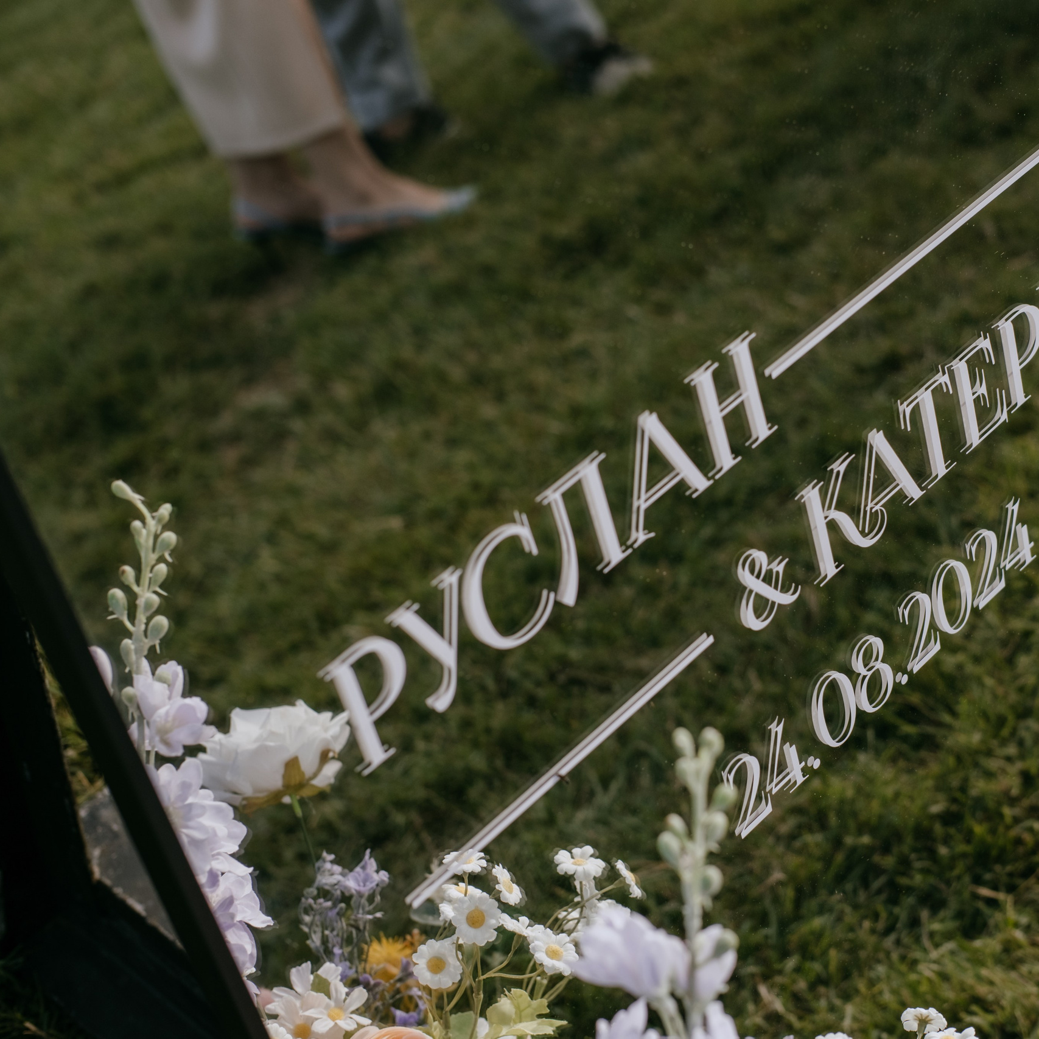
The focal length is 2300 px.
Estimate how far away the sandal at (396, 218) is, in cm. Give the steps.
Opposite edges: (323, 232), (474, 199)
Actual span ≈ 23.6 cm
Span in the image = √((474 − 323)² + (232 − 199)²) = 155 px
Distance = focal length × actual span ÷ span in the image = 2300 × 23.6 ÷ 155 = 350.2 cm
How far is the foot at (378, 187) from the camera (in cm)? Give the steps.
Opposite edges: (319, 200), (448, 191)
Actual span ≈ 19.7 cm
Span in the image = √((448 − 319)² + (200 − 191)²) = 129 px
Distance = focal length × actual span ÷ span in the image = 2300 × 19.7 ÷ 129 = 351.2 cm
